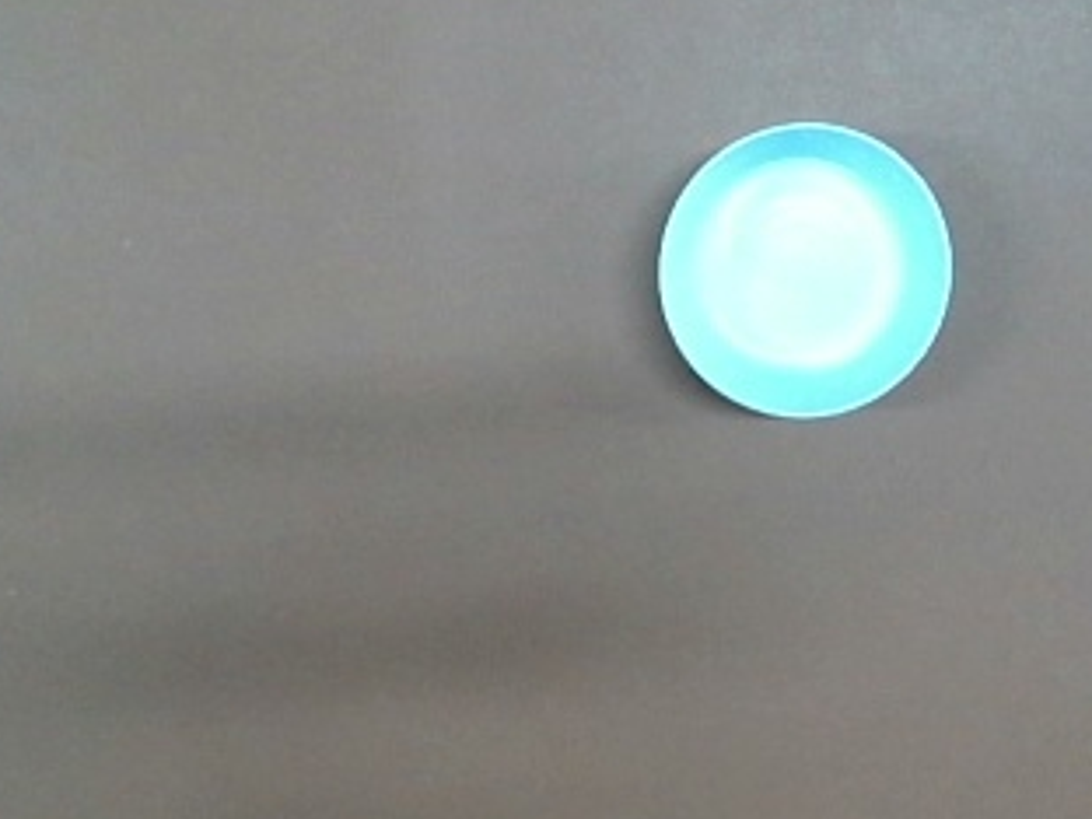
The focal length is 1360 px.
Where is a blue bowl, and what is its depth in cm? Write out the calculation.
Position in the image: (803, 250)
Edges: (700, 375), (908, 167)
Apparent span = √((908 − 700)² + (375 − 167)²) = 294 px
Physical span ≈ 12.2 cm
Depth = focal length × physical span ÷ apparent span = 1360 × 12.2 ÷ 294 = 56.4 cm
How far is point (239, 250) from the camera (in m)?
0.599
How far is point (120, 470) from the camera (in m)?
0.624
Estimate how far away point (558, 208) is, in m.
0.592
